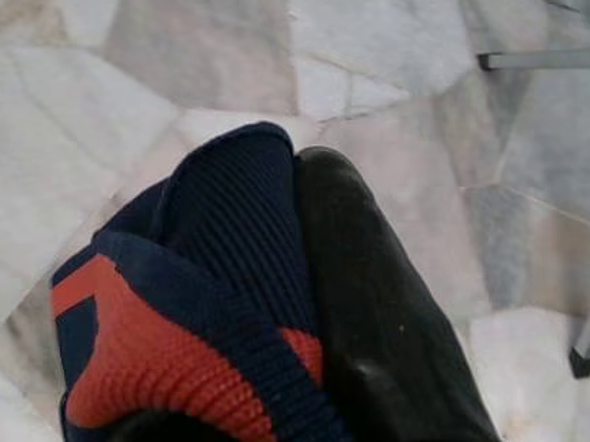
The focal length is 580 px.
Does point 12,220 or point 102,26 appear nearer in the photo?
point 12,220

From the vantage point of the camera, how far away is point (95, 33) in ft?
2.78

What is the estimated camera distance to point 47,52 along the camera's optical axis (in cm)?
83.1

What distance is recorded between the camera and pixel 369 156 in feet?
2.68

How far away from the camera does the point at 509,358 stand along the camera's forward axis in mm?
734

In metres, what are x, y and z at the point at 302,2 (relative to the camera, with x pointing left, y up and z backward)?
(-0.010, 0.334, -0.897)

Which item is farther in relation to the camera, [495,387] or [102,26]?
[102,26]

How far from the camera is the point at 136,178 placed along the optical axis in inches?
30.44

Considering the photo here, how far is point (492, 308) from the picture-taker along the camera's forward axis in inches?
29.77

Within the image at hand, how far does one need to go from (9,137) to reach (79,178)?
0.392 ft

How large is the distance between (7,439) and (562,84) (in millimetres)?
894

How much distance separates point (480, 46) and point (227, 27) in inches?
15.02

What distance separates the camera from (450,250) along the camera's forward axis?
0.78 meters

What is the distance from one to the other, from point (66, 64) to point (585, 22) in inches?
31.07

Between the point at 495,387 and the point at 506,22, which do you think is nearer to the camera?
the point at 495,387

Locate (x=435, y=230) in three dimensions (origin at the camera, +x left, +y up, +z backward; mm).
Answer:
(-187, -13, -788)

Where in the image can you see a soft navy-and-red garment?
(189, 327)

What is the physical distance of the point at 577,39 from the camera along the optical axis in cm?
92.0
